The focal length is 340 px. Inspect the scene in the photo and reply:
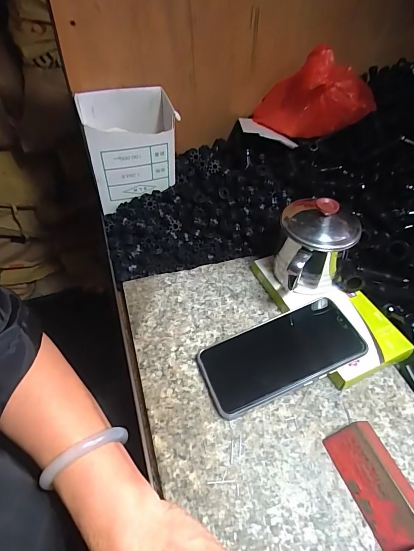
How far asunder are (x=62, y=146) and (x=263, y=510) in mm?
840

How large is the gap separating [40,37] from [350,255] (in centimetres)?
83.9

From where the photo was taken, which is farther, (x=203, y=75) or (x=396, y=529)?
(x=203, y=75)

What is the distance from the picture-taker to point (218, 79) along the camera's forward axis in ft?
1.80

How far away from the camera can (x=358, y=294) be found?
390mm

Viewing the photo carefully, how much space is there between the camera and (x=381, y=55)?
54.0 centimetres

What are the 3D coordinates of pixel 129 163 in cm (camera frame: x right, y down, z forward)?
(-10.5, -15.3, 46.1)

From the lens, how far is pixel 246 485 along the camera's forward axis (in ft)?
0.91

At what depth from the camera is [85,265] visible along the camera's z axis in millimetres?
1263

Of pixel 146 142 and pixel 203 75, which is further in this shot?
pixel 203 75

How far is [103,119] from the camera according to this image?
0.49 m

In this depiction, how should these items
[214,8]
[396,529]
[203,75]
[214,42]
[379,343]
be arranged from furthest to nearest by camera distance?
[203,75]
[214,42]
[214,8]
[379,343]
[396,529]

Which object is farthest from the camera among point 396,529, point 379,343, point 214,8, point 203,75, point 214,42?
point 203,75

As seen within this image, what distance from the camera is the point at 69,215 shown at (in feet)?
3.27

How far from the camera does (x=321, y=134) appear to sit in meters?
0.52

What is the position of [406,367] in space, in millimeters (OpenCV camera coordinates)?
(207, 96, 351)

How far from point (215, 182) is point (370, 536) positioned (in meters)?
0.44

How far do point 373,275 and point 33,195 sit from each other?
91.5 cm

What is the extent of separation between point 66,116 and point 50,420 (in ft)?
2.23

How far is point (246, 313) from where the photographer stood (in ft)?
1.30

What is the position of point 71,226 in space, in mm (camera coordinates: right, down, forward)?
(-415, -152, 1036)

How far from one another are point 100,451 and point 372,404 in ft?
0.83

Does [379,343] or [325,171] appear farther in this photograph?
[325,171]
